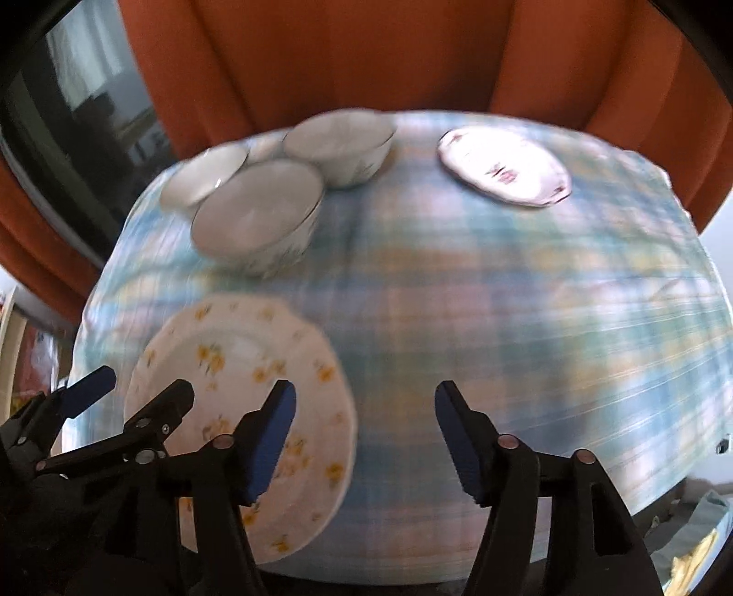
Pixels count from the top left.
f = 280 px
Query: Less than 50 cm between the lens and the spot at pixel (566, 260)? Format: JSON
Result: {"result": true}
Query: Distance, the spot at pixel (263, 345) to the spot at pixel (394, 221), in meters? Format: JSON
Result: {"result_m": 0.178}
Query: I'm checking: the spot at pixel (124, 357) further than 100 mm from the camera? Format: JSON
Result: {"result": true}
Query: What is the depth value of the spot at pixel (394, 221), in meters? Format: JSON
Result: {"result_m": 0.279}
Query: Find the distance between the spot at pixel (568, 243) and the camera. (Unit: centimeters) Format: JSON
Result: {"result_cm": 25.0}
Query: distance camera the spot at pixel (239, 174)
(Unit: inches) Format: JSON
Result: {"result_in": 9.4}
